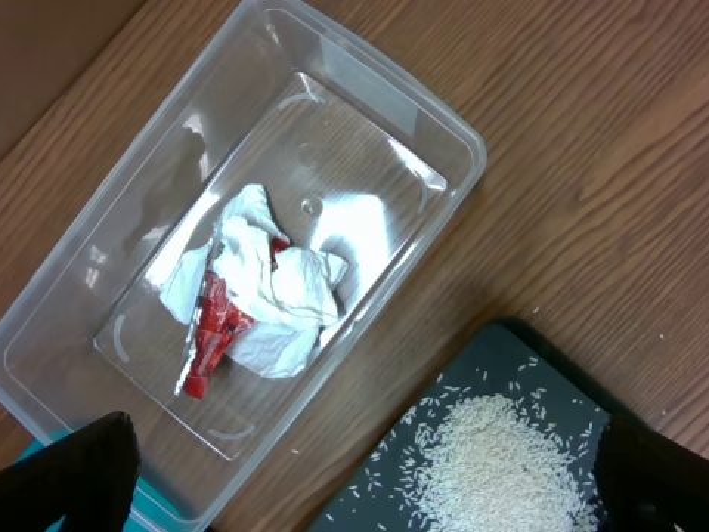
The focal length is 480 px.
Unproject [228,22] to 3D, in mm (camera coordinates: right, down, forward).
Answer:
(-78, -151, 297)

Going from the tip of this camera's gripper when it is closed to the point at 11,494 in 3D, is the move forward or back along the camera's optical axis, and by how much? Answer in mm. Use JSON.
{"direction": "back", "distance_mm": 30}

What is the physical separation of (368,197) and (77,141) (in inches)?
10.09

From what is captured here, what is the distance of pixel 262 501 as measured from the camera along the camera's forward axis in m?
0.392

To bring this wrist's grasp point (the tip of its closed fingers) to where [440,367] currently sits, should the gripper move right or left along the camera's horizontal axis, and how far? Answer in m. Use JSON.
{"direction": "right", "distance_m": 0.067}

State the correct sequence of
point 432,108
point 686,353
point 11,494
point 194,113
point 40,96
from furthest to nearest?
1. point 40,96
2. point 686,353
3. point 194,113
4. point 432,108
5. point 11,494

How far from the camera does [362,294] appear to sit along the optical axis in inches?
15.16

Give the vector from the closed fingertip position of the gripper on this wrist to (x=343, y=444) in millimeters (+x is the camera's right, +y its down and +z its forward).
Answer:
(-11, 109, 291)

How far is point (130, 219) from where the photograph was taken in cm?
35.3

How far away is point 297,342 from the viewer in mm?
356

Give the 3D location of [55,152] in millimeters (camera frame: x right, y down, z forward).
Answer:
(-258, -98, 415)

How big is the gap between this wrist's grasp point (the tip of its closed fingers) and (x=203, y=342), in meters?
0.289

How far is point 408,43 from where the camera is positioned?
0.387 metres

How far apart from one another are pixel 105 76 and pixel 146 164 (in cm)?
15.4

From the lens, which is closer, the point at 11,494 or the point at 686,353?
the point at 11,494

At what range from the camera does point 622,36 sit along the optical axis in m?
0.369

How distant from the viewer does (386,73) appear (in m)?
0.295

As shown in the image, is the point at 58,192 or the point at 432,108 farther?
the point at 58,192

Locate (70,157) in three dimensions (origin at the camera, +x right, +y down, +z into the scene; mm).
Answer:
(-244, -93, 414)

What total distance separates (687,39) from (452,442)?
364 mm

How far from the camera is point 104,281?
1.249 ft

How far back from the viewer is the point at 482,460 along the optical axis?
0.370 meters

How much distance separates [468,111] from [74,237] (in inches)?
11.78

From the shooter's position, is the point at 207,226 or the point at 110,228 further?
the point at 207,226

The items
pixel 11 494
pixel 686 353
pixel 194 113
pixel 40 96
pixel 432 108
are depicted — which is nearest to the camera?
pixel 11 494

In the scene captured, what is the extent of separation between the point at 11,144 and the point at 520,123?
0.428 metres

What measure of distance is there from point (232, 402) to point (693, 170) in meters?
0.408
